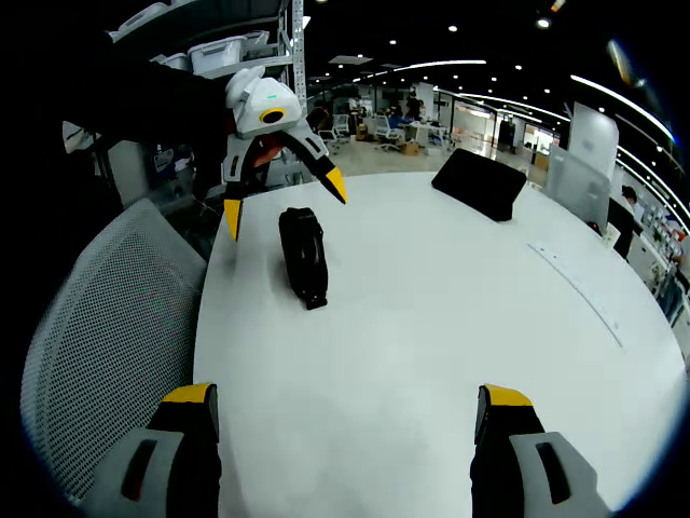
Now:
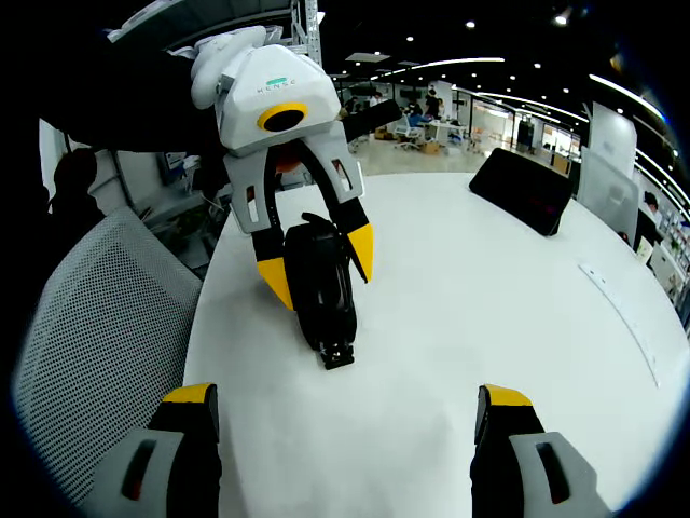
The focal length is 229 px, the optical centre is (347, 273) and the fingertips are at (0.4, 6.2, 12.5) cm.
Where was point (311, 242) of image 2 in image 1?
[297, 219]
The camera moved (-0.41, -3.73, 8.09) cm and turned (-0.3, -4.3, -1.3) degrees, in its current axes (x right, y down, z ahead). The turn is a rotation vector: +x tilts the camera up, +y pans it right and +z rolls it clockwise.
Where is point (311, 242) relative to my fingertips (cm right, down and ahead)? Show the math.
Match in image 1: (297, 219)
Lens distortion: too large to triangulate
Estimated depth: about 15.8 cm
Right of the camera = (x - centre x) * depth / focal length = (311 - 347) * 15.8 / 229 = -2.5 cm
Down from the camera = (y - centre y) * depth / focal length = (242 - 273) * 15.8 / 229 = -2.1 cm
Offset = (right, down, depth) - fingertips = (-2.5, -2.1, 15.8) - (0.4, 6.2, 12.5) = (-2.9, -8.3, 3.3) cm
Between the fingers? no
